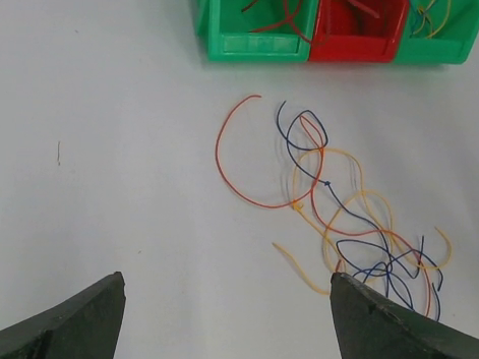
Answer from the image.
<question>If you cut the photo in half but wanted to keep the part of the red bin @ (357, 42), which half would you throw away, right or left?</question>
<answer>Left</answer>
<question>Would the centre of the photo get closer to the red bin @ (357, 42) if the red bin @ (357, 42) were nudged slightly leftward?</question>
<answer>Yes</answer>
